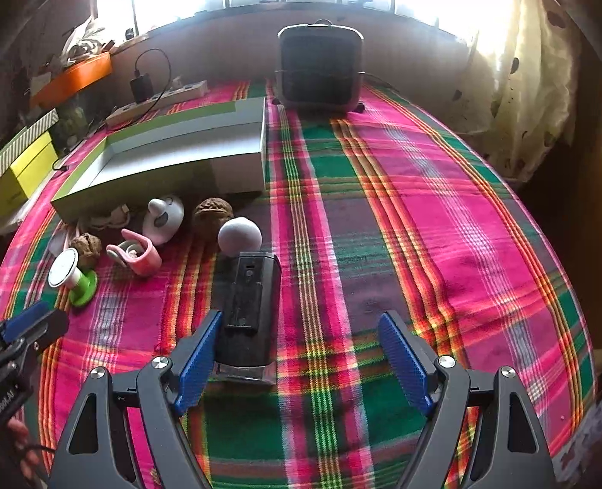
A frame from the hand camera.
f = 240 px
The nearer to the camera, of pixel (373, 243) and the black heater located at (320, 65), is pixel (373, 243).
The grey egg located at (239, 234) is at a depth of 0.13 m.
Checking pixel (204, 139) against pixel (344, 397), the one with less depth is pixel (344, 397).
Between the black heater located at (320, 65) and pixel (204, 139), the distance is 0.17 m.
Of pixel (256, 103) and pixel (186, 85), the one nearer the lens is pixel (256, 103).
